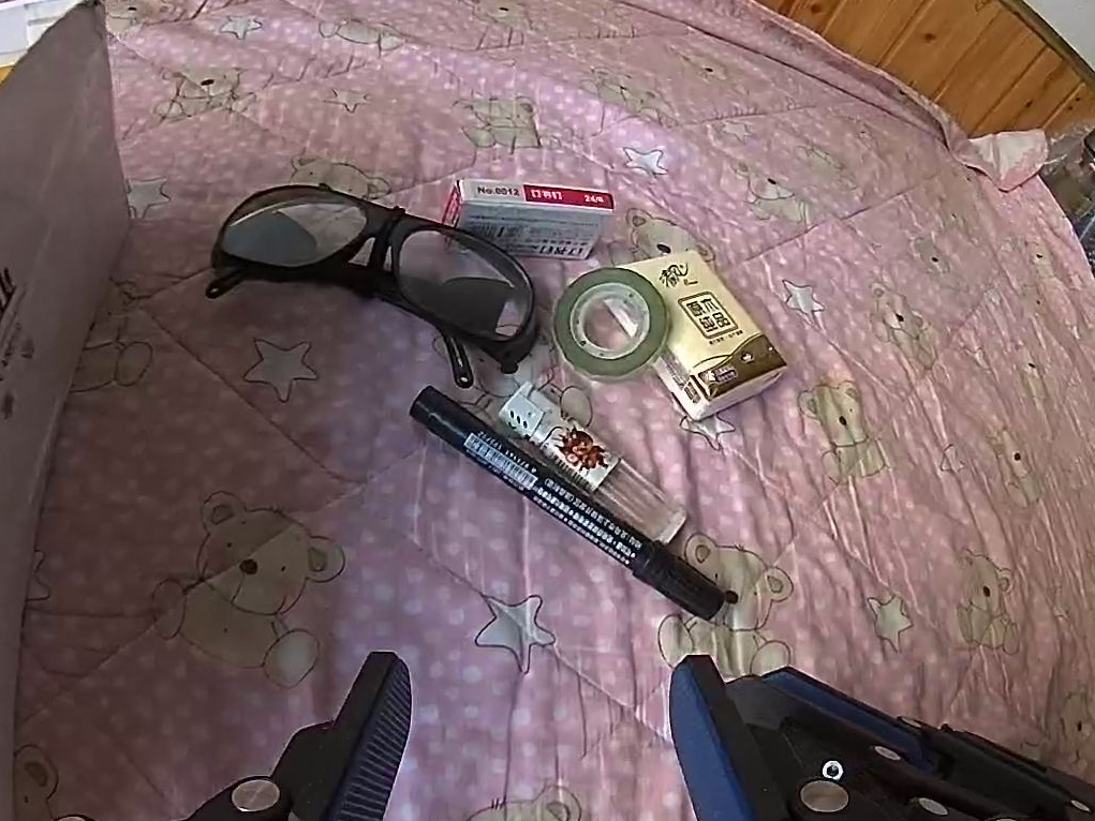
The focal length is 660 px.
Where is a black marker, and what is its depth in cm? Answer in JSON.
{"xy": [452, 422], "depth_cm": 23.4}
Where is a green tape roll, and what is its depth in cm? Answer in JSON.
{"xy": [624, 296], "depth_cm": 26.8}
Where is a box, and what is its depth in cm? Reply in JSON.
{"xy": [529, 219], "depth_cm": 26.5}
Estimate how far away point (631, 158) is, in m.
0.359
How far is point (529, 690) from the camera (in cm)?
21.2
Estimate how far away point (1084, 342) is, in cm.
51.0
